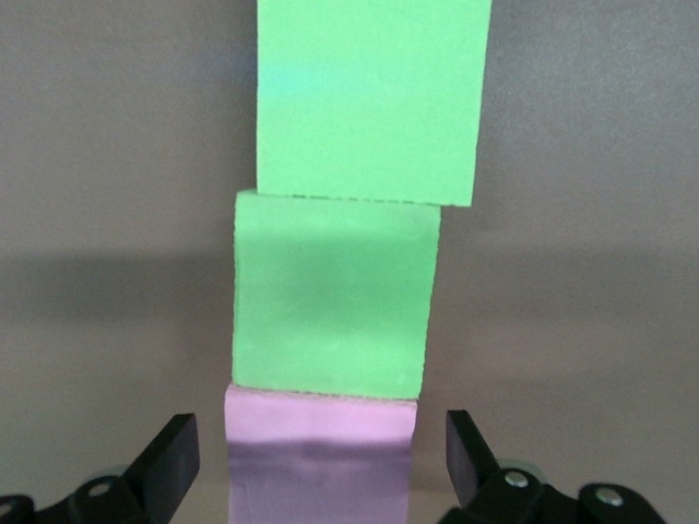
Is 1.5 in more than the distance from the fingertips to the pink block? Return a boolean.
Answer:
True
